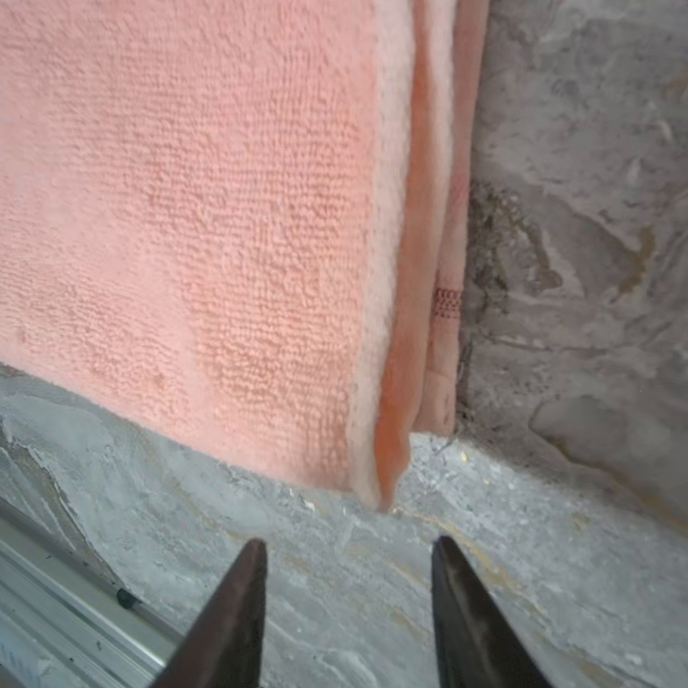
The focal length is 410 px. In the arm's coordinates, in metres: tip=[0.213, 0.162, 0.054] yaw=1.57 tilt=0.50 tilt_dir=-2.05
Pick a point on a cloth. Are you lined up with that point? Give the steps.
Cloth: at (125, 172)
Spot straight below the gripper: (402, 464)
Error right in the image ≈ -0.070 m
Error up in the image ≈ 0.083 m
Image right, in the arm's axes = (cos(yaw), sin(yaw)) = (cos(1.57), sin(1.57)) = (0.001, 1.000)
Image up, in the arm's axes = (-sin(yaw), cos(yaw)) = (-1.000, 0.001)
Move = error right × image right + error up × image up = -0.070 × (0.001, 1.000) + 0.083 × (-1.000, 0.001) = (-0.083, -0.070) m
Target = tip + move = (0.213, 0.162) + (-0.083, -0.070) = (0.130, 0.092) m
Length of the move = √((-0.083)² + (-0.070)²) = 0.109 m
Lined up (within 0.02 m)? 0.109 ≥ 0.02, so no
